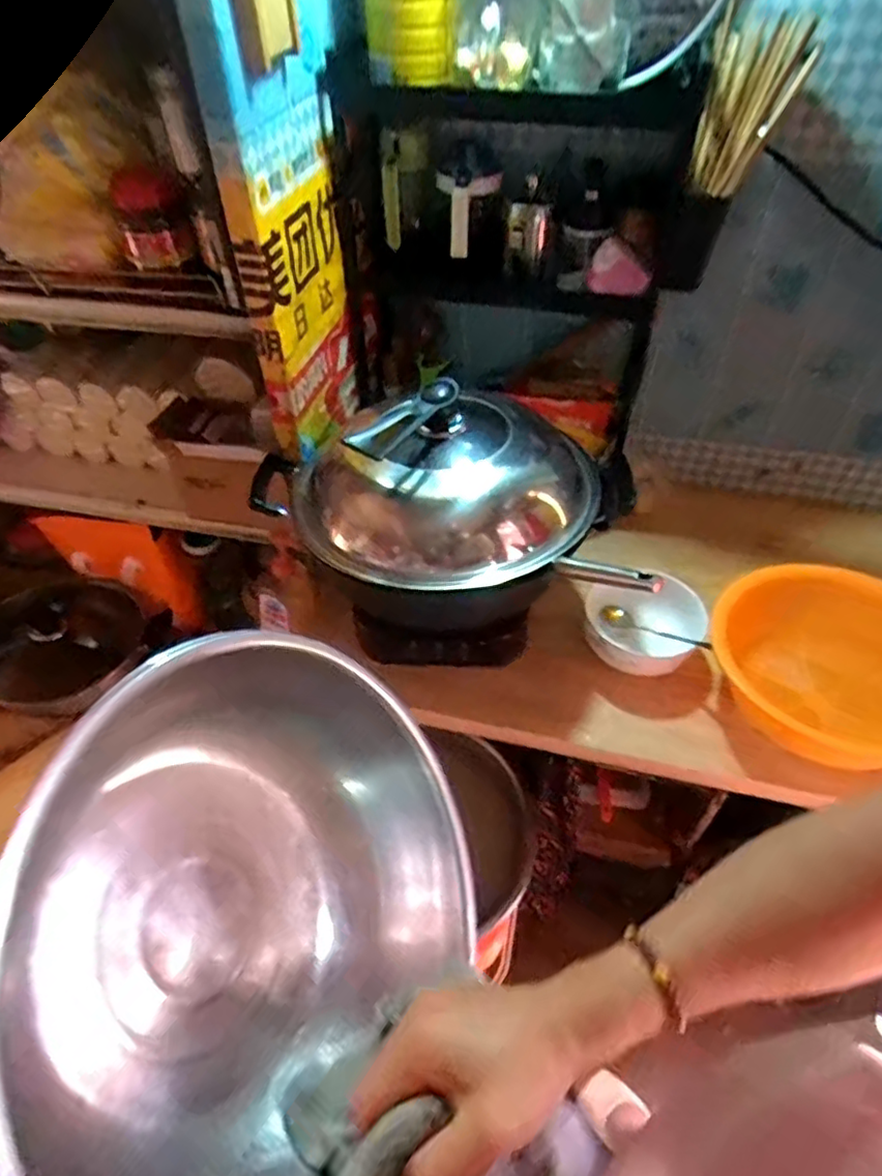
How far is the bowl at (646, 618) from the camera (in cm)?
88.0
